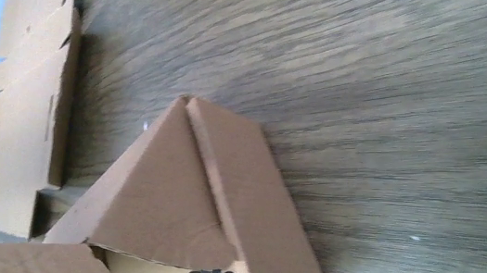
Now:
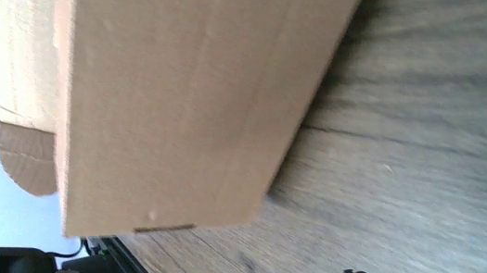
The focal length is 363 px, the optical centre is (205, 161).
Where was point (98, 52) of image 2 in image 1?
moved
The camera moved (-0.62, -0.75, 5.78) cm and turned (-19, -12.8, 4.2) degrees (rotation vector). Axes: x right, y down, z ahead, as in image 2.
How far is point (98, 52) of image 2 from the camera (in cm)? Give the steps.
Same point in image 1: it moved, so can't triangulate
Depth ≈ 10.1 cm
